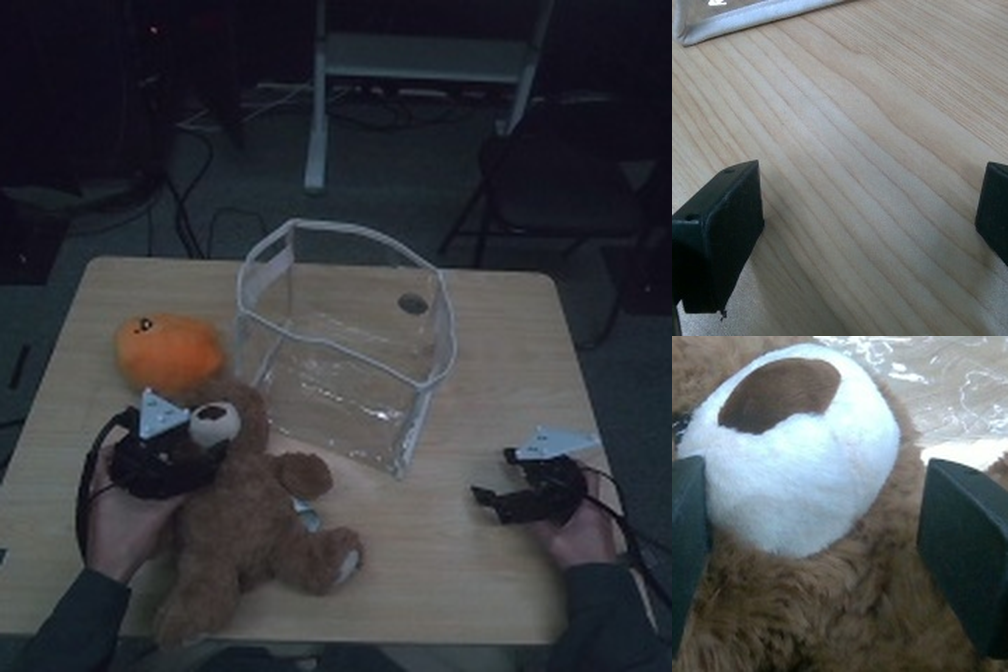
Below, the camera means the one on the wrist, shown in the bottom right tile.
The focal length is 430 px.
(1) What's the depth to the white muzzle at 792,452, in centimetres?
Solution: 11.2 cm
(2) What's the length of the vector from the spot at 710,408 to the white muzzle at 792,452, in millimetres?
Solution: 24 mm
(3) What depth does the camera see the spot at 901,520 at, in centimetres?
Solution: 11.3 cm
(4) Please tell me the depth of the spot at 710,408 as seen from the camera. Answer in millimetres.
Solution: 107 mm
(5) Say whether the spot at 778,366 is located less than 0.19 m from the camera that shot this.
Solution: yes
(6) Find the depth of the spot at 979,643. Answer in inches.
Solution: 3.4 in
